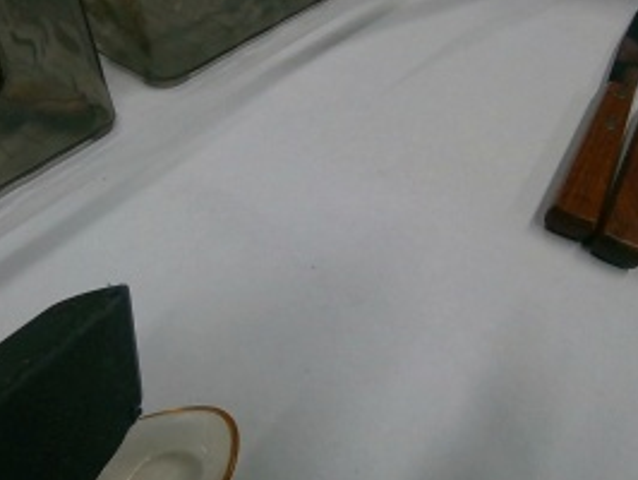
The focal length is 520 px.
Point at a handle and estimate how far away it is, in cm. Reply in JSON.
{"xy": [572, 214], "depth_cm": 17.1}
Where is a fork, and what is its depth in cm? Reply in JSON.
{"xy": [620, 246], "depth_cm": 16.6}
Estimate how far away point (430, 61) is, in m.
0.244
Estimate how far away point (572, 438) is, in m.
0.136
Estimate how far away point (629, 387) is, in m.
0.146
